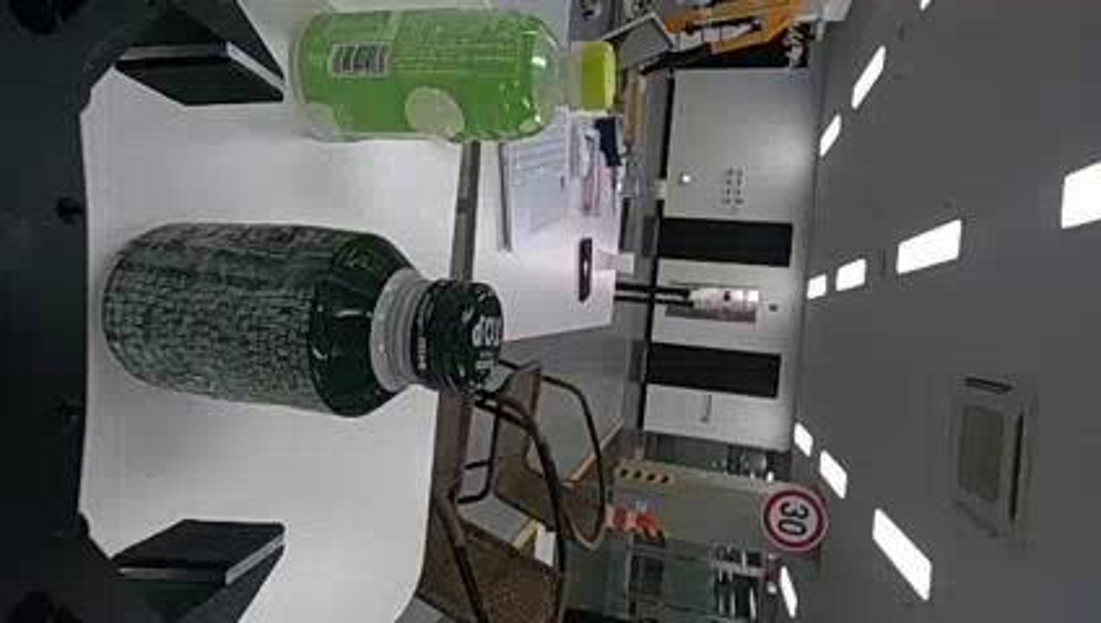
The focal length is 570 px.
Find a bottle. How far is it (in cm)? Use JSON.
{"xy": [268, 315], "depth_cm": 17.1}
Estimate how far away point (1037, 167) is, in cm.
308.3
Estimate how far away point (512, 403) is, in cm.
149.1
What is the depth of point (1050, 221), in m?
2.907
